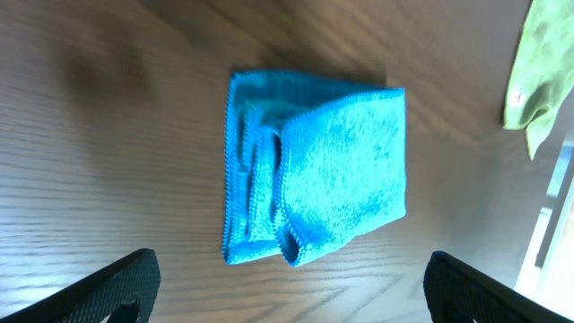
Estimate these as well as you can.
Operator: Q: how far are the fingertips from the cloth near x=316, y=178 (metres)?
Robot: 0.091 metres
